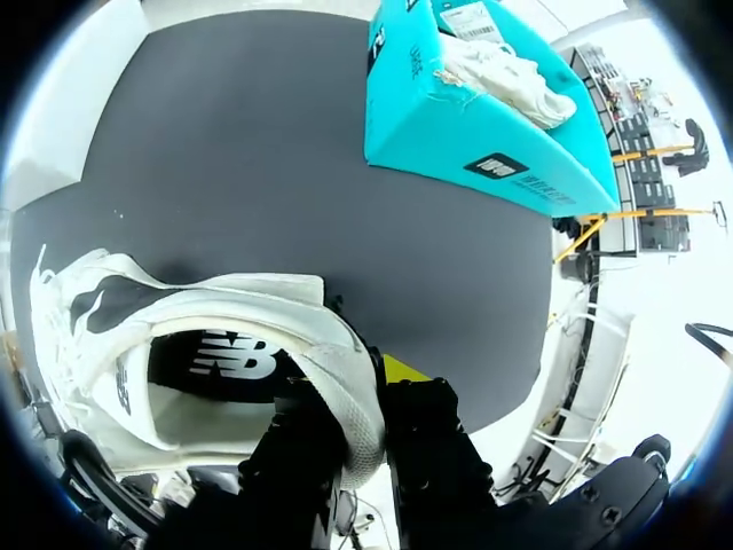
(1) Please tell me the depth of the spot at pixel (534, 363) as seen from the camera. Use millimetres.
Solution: roughly 381 mm
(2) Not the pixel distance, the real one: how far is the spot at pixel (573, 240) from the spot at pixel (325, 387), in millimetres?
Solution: roughly 2568 mm
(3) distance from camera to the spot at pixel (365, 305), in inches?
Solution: roughly 10.2 in
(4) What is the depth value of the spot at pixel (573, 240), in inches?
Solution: roughly 66.4 in
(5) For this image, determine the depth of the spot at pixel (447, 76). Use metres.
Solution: roughly 0.103 m
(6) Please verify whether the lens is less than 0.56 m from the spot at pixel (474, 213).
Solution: yep
